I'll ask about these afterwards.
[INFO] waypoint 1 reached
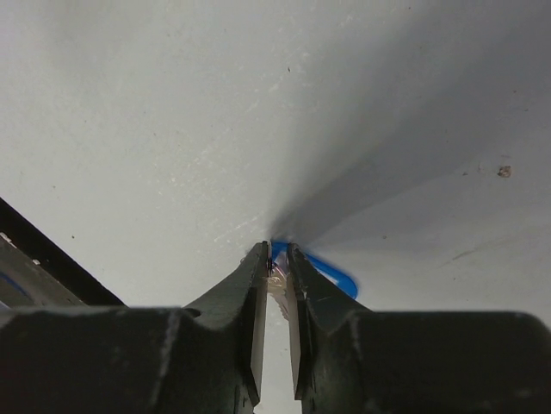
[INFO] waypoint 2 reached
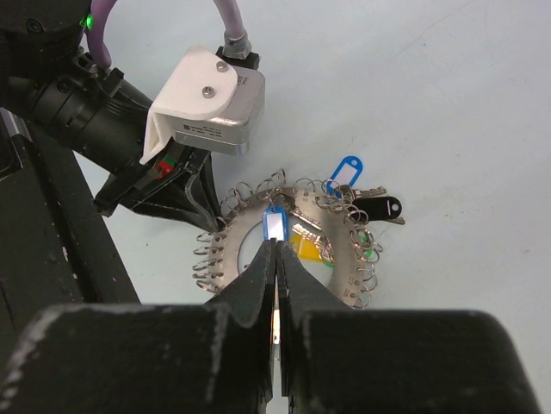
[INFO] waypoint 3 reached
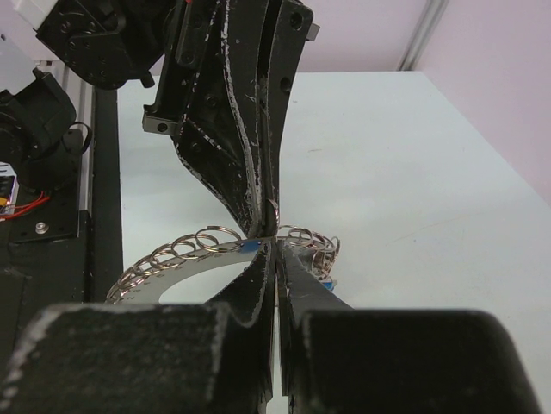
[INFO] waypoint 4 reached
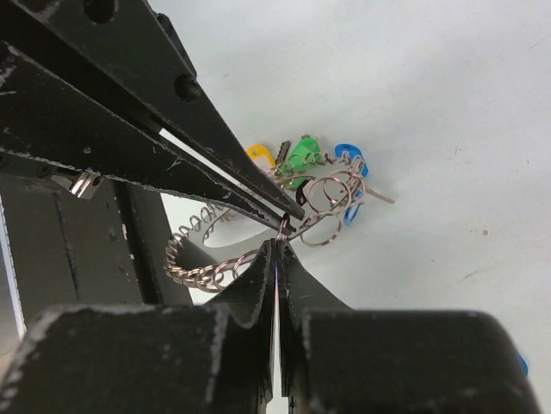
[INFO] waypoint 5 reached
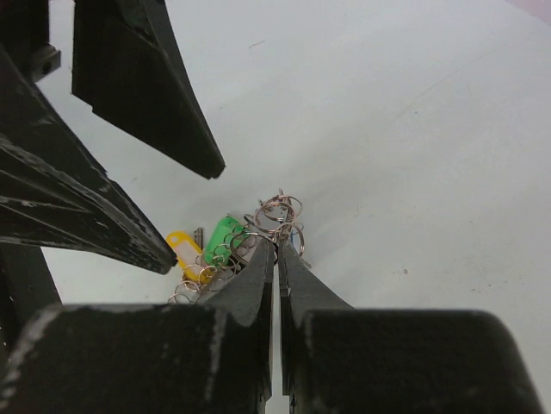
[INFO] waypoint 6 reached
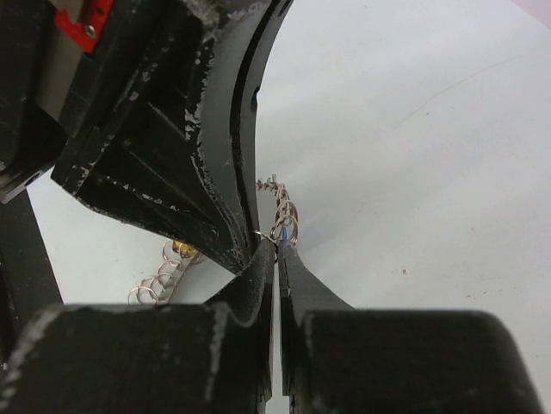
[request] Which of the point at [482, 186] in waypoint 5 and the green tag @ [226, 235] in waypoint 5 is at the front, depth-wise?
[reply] the green tag @ [226, 235] in waypoint 5
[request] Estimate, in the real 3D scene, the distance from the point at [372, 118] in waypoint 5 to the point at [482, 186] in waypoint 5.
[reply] 135 mm
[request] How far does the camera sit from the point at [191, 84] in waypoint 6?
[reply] 77 mm
